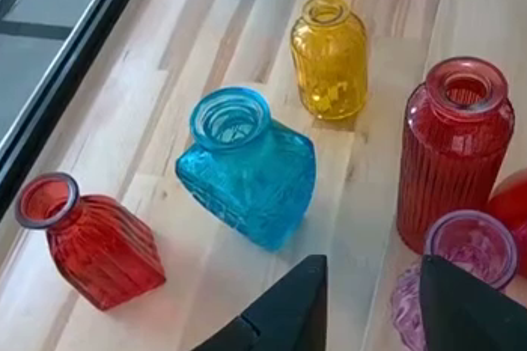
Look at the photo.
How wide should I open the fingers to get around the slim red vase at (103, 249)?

5 cm

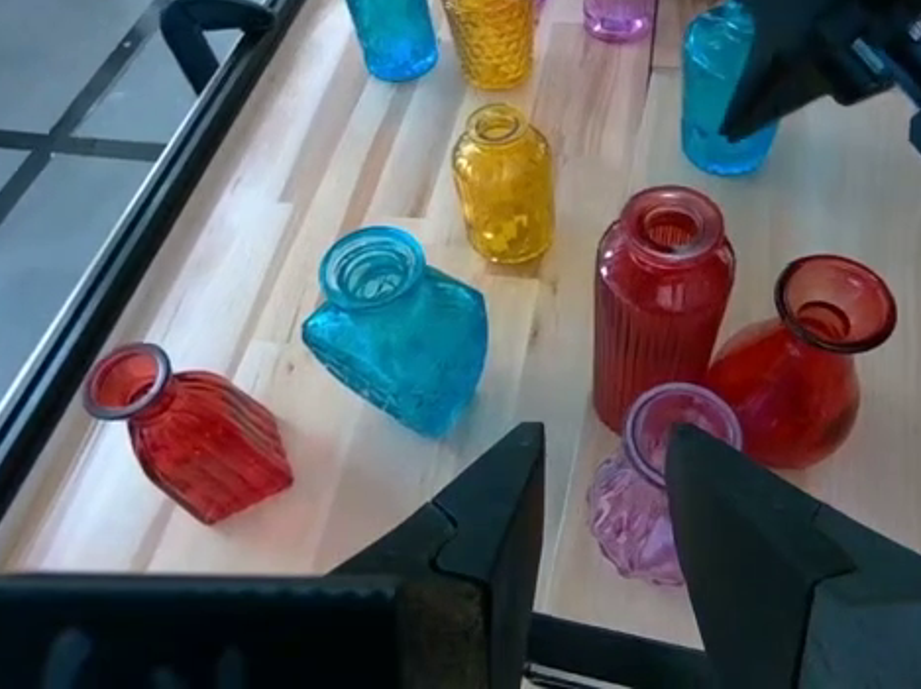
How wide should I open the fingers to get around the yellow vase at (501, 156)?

6 cm

